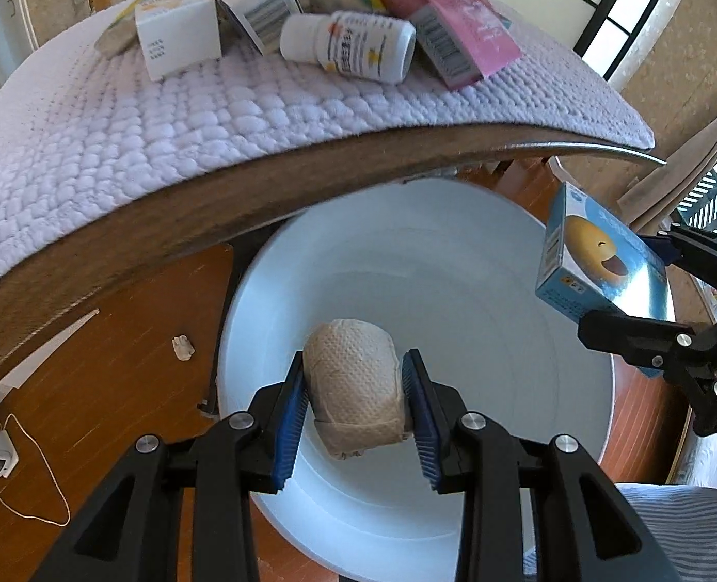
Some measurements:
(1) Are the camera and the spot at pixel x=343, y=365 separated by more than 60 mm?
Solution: yes
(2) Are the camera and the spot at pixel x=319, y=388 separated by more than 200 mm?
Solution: no
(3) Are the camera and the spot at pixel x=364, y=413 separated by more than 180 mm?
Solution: no
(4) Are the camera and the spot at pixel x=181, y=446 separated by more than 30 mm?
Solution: yes
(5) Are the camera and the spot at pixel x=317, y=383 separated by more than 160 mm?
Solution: no
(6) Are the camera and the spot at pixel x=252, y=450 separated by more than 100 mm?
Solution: no
